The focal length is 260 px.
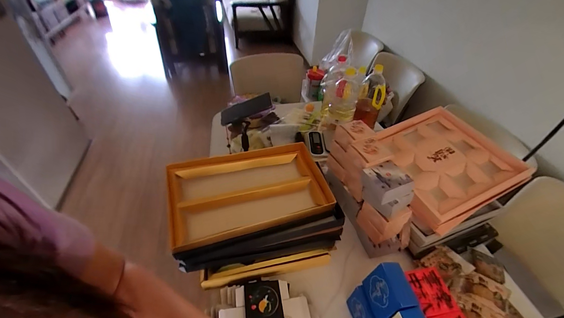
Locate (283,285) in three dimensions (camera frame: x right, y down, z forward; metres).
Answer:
(0.003, 0.306, 0.623)

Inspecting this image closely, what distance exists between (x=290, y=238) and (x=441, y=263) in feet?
1.273

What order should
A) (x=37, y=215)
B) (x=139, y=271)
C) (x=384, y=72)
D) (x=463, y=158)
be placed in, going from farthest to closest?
(x=384, y=72) > (x=463, y=158) > (x=139, y=271) > (x=37, y=215)

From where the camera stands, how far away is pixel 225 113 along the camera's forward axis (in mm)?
784

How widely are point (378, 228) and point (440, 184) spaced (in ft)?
0.769

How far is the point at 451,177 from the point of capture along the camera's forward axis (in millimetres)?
726

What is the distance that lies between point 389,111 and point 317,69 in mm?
579

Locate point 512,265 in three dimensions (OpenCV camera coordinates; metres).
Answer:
(0.861, 0.397, 0.956)

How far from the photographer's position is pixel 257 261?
0.656 meters

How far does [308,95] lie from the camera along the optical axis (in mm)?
1868

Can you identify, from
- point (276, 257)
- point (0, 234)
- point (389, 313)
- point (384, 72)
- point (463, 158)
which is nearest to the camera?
point (0, 234)

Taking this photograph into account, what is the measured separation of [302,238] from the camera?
0.638 m

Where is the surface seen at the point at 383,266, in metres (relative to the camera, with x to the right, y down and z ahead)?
(0.211, 0.223, 0.534)

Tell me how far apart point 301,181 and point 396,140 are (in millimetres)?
393

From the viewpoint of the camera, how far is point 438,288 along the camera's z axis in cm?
51.5

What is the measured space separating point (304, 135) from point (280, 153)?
0.333m

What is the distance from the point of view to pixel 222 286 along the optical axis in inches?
25.28

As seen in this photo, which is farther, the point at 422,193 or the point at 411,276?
the point at 422,193

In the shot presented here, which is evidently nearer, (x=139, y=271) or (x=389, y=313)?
(x=139, y=271)

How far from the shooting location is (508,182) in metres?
0.682

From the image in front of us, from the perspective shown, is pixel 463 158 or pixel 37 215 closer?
pixel 37 215

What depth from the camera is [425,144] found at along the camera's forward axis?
78.3 cm

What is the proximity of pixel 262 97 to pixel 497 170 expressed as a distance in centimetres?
70.9
